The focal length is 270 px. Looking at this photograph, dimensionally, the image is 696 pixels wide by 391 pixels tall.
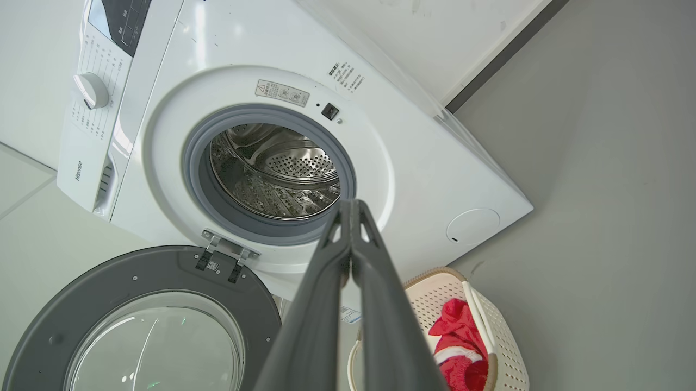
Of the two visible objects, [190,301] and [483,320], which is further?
[190,301]

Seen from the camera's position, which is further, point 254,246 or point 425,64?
point 425,64

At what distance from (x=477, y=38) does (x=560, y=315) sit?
33.28 inches

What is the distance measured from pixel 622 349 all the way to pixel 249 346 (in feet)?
2.176

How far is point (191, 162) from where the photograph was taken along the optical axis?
51.0 cm

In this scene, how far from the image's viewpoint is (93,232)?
1.095m

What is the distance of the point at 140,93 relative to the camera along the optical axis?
0.422 m

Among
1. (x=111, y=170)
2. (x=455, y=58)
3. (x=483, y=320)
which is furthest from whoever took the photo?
(x=455, y=58)

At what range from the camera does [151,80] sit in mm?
408

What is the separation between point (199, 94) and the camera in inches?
16.96

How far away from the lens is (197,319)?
0.545 m

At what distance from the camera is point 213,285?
0.585m

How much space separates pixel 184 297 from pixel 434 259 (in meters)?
0.560

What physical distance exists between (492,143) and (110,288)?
3.255 feet

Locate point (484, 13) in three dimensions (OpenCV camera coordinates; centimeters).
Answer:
(44.2, -57.2, 82.9)

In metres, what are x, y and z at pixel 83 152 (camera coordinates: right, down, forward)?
(-0.500, -0.078, 0.494)

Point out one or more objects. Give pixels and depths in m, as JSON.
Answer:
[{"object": "machine", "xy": [424, 163], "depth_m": 0.486}, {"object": "door", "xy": [109, 277], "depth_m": 0.495}]

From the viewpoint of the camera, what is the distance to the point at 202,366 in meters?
0.533
